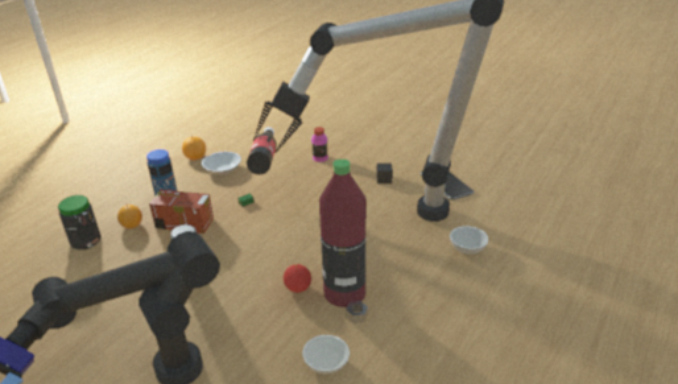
Roughly how far is the spot at [82, 203] from the bowl at [468, 239] in the actual scene?
A) 0.20 m
B) 0.32 m
C) 0.89 m
D) 0.54 m
Answer:
C) 0.89 m
Please tell me the depth of the jar at [79, 222] as seen from the camera.
A) 1.29 m
B) 2.26 m
Answer:
A) 1.29 m
How far is the bowl at [468, 239] from me, looking through this camera?
A) 0.77 m
B) 1.34 m
Answer:
B) 1.34 m
I'd like to know the distance between the spot at [362, 256] and the bottle at [261, 152].
A) 0.39 m
B) 0.25 m
Answer:
A) 0.39 m
Is distance camera to the bottle at [261, 152] smaller than 0.8 m?
A) Yes
B) No
Answer:
B) No
